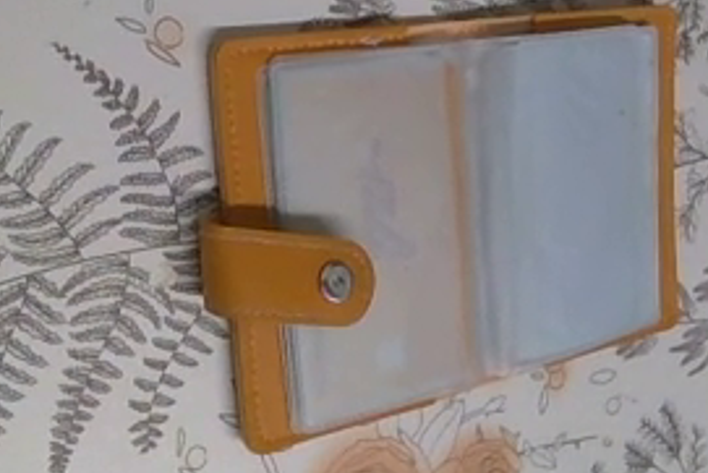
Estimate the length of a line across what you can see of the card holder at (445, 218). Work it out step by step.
Physical size ≈ 10.0 cm
Opposite edges: (427, 23), (457, 388)
Size in pixels = √((457 - 427)² + (388 - 23)²) = 366 px
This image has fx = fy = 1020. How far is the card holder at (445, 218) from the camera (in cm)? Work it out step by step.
Distance from the camera = focal length · physical size / size in pixels = 1020 · 10.0 / 366 = 27.9 cm
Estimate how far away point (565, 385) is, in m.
0.31
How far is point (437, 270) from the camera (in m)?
0.27
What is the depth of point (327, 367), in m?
0.26
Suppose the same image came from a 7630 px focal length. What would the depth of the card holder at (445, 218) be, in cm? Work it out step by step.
Distance from the camera = focal length · physical size / size in pixels = 7630 · 10.0 / 366 = 208.5 cm
